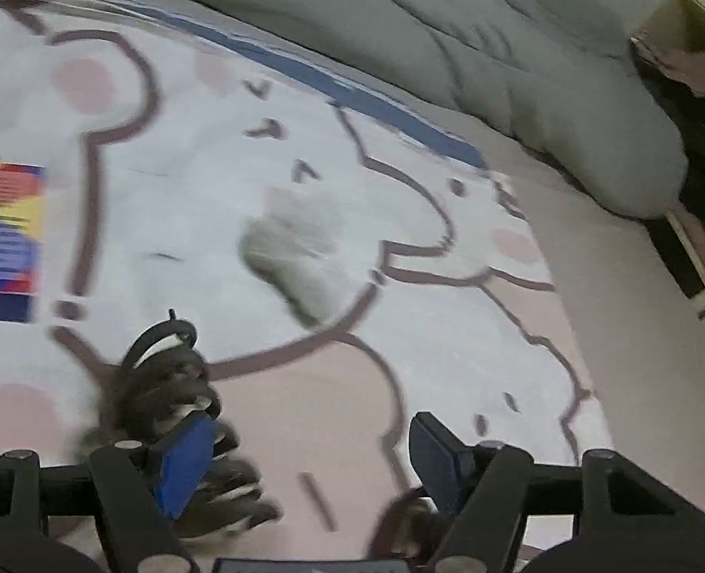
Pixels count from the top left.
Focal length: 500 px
The spot at (260, 337) appears at a camera distance of 27.8 cm.
Relative to the camera, the spot at (419, 272) is deeper than the spot at (346, 532) by 17.7 cm.
The 3D distance between the spot at (78, 179) and the spot at (346, 532) comes to 24.5 cm.
From the camera's viewpoint, the farther of the spot at (52, 48) and the spot at (101, 292) is the spot at (52, 48).
Of the spot at (78, 179) and the spot at (588, 351), the camera is closer to the spot at (78, 179).
